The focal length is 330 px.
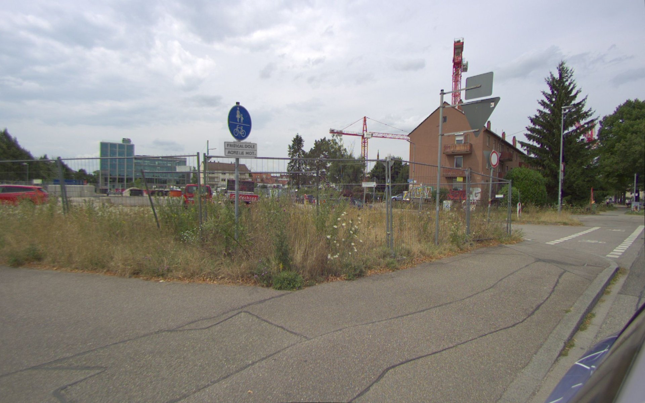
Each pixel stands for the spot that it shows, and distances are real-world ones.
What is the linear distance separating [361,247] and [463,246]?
10.1 feet

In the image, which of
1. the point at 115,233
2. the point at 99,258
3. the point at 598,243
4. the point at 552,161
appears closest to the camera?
the point at 99,258

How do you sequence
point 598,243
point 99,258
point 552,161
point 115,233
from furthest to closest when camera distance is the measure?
point 552,161 > point 598,243 > point 115,233 > point 99,258

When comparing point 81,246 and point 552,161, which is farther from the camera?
point 552,161

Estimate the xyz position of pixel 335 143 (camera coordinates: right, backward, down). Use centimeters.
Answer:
(335, -6522, -1016)

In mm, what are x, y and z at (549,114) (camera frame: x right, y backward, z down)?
(29763, -42844, -10261)

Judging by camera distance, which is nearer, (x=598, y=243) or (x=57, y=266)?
(x=57, y=266)

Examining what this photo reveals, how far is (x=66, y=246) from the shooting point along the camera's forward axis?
5.86m

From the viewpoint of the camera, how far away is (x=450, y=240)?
8026 millimetres

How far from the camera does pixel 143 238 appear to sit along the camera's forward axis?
20.9 ft

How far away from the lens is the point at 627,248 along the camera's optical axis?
10202 millimetres

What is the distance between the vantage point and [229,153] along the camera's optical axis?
5.77 meters

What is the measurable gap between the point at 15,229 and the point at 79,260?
2153mm

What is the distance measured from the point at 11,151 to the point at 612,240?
316 feet

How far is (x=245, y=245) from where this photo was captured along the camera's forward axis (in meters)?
5.31

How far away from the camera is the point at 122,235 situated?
21.4 ft

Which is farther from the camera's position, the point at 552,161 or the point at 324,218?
the point at 552,161

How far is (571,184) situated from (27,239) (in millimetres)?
50341

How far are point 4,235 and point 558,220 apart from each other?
80.5 feet

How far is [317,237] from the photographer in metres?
6.06

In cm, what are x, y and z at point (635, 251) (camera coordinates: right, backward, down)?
(924, -970, 149)

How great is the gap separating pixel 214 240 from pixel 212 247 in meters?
0.87

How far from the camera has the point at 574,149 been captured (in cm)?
4236
